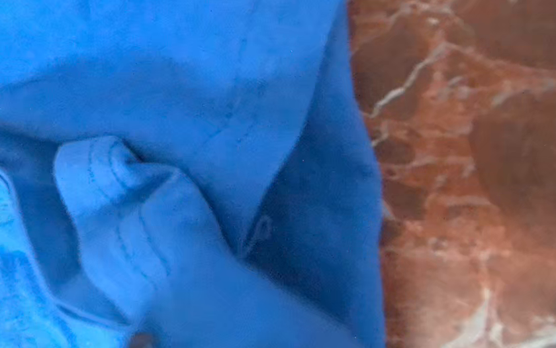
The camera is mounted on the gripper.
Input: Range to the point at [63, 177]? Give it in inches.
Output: around 4.9 in
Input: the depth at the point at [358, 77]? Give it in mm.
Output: around 125 mm
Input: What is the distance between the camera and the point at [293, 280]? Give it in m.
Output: around 0.133 m
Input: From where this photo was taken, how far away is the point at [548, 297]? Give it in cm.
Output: around 12.7 cm
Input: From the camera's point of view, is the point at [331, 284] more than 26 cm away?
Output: no
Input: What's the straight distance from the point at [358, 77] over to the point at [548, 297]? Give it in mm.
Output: around 64 mm
